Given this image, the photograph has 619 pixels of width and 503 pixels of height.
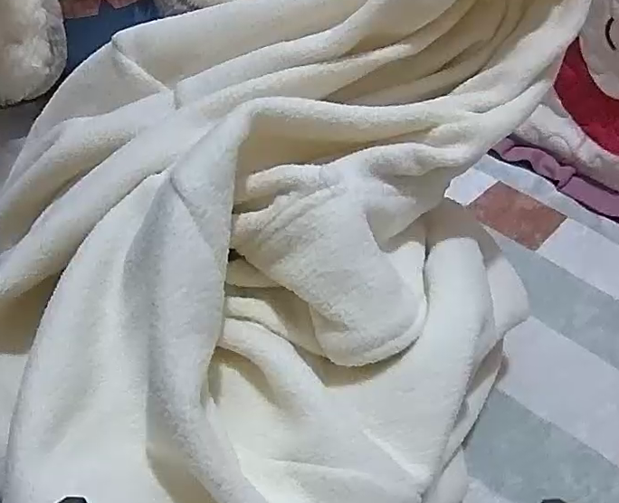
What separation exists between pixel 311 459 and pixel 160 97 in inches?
7.38

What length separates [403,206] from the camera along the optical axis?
0.996 feet

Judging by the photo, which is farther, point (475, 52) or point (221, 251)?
point (475, 52)

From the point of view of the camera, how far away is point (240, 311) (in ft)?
0.92

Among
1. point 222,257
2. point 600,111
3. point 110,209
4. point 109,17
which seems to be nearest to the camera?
point 222,257

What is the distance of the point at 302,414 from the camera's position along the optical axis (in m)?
0.25

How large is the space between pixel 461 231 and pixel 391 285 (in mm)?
102

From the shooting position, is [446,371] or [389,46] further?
[389,46]

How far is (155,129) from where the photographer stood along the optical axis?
0.977 feet

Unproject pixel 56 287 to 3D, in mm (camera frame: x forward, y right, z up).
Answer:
(268, -105, -13)

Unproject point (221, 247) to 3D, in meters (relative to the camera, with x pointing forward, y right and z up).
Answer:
(0.240, -0.031, 0.002)

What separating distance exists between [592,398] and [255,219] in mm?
256

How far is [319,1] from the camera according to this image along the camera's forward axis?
314mm

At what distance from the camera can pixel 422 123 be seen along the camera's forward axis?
0.972ft

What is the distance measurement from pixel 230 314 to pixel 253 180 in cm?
5.7

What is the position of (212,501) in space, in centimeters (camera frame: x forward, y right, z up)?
(22.6, -3.5, -8.7)

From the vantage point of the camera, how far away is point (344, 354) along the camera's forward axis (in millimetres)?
263

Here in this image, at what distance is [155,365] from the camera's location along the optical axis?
223mm

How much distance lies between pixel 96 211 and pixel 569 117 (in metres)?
0.45

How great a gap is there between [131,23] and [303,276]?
0.51 metres

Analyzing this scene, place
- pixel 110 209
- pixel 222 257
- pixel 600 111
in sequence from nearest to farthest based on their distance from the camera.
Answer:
1. pixel 222 257
2. pixel 110 209
3. pixel 600 111

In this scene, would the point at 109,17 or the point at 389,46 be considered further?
the point at 109,17

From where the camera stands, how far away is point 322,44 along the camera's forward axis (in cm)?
30.3
